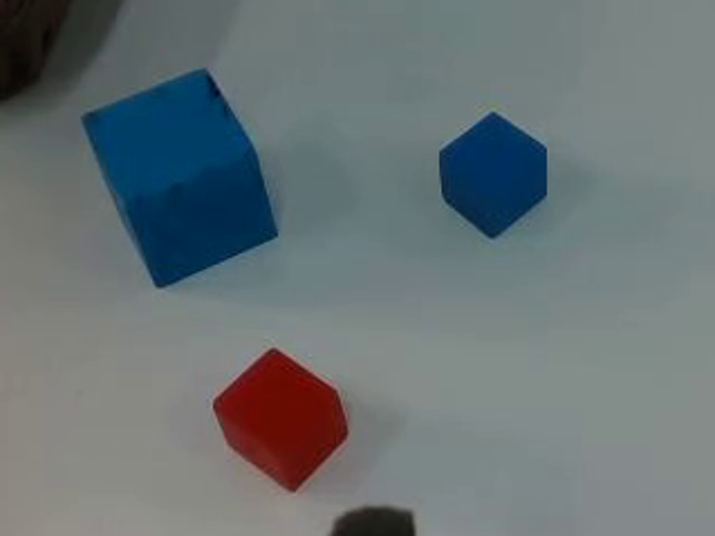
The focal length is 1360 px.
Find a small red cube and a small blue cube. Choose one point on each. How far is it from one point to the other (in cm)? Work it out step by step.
Small red cube: at (283, 418), depth ≈ 43.1 cm
Small blue cube: at (491, 164), depth ≈ 49.5 cm
Offset in the image plane ≈ 10.7 cm
Depth offset = 49.5 − 43.1 = 6.4 cm
Distance = √(offset in the image plane² + depth offset²) = √(10.7² + 6.4²) = 12.5 cm
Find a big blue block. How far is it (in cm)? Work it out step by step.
Pixel: (178, 160)
Edge pixels: (146, 89), (222, 259)
Size in the image = √((222 − 146)² + (259 − 89)²) = 186 px
Actual size ≈ 6.7 cm
Distance = focal length × actual size / size in the image = 1360 × 6.7 / 186 = 49.0 cm
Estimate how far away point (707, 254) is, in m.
0.497
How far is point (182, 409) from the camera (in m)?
0.468
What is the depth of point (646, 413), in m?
0.455
